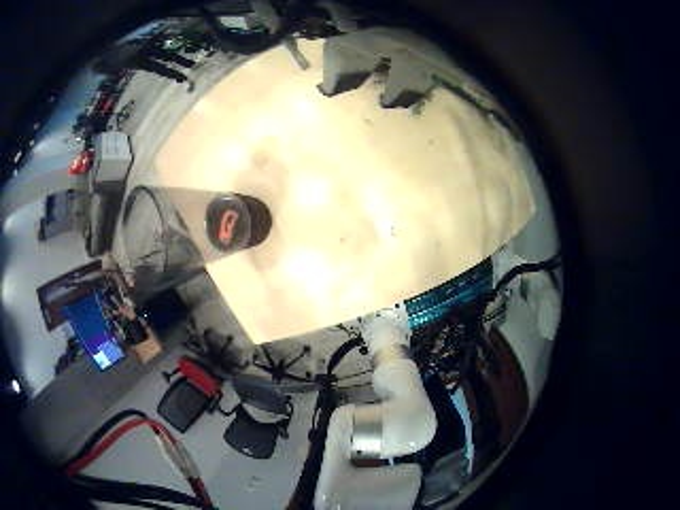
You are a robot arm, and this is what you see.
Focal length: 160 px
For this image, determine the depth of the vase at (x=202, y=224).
170 mm.
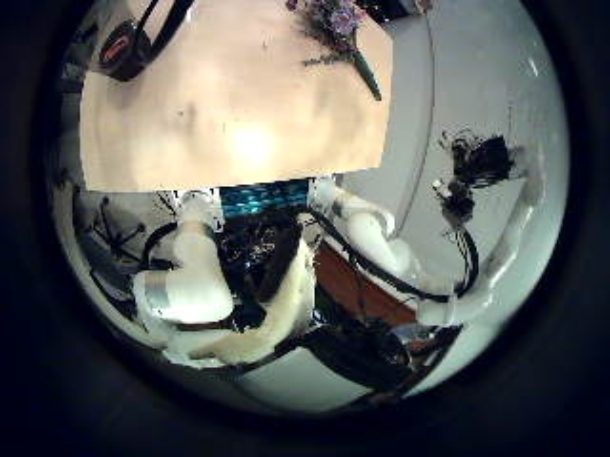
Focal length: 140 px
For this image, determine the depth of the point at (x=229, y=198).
403 mm.
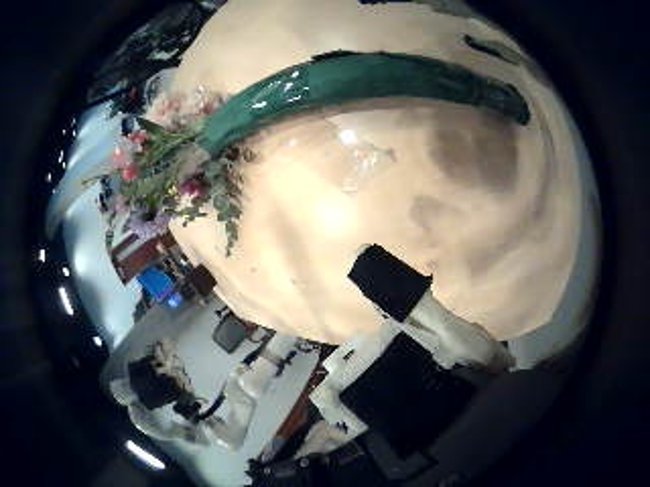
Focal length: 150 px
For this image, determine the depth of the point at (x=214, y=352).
1715 mm.
